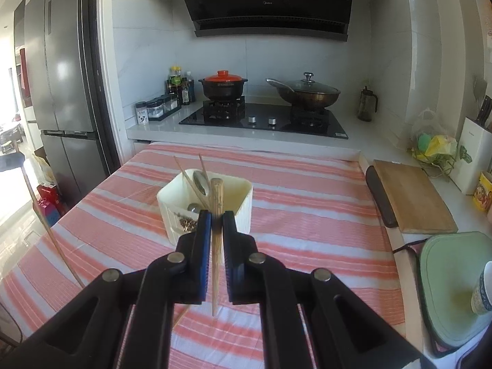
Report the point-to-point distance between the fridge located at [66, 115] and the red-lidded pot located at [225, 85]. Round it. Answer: 37 in
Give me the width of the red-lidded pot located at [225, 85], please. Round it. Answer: 8 in
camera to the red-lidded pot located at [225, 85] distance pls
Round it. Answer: 38 in
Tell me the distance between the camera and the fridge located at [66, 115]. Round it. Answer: 40 in
